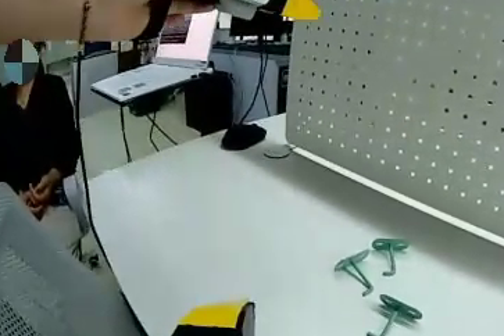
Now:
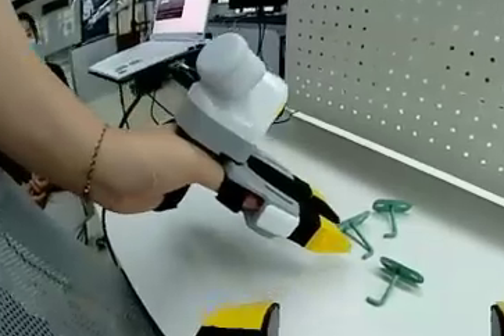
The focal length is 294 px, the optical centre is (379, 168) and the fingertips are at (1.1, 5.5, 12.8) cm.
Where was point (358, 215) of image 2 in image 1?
[358, 254]
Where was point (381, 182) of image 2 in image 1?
[380, 223]
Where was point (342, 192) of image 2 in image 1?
[342, 231]
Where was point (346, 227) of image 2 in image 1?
[346, 264]
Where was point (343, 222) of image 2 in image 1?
[343, 260]
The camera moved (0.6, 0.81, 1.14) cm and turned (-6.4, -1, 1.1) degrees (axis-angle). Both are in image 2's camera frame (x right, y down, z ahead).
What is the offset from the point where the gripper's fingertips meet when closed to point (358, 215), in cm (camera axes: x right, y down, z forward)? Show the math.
In image 1: (358, 254)
Lens distortion: small
With the camera's turn undone = (358, 254) rotated by (6.4, 1, -1.1) degrees = (365, 220)
Shift in x = 365 - 358 = 7 px, too small to triangulate
Depth by eye ≈ 31.0 cm
Right of the camera = (x - centre x) × depth / focal length = (358 - 379) × 31.0 / 294 = -2.2 cm
Down from the camera = (y - centre y) × depth / focal length = (215 - 168) × 31.0 / 294 = 5.0 cm
From the fingertips = (right, down, depth) - fingertips = (-2.2, 5.0, 31.0) - (1.1, 5.5, 12.8) = (-3.3, -0.5, 18.2) cm
Would the fingertips close on that exact spot? no
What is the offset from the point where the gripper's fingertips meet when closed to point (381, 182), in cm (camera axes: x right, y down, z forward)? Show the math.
In image 1: (380, 223)
Lens distortion: small
With the camera's turn undone = (380, 223) rotated by (6.4, 1, -1.1) degrees = (386, 190)
Shift in y = 190 - 182 = 8 px, too small to triangulate
Depth by eye ≈ 38.5 cm
Right of the camera = (x - centre x) × depth / focal length = (381 - 379) × 38.5 / 294 = 0.3 cm
Down from the camera = (y - centre y) × depth / focal length = (182 - 168) × 38.5 / 294 = 1.8 cm
From the fingertips = (right, down, depth) - fingertips = (0.3, 1.8, 38.5) - (1.1, 5.5, 12.8) = (-0.8, -3.7, 25.7) cm
Would the fingertips close on that exact spot? no
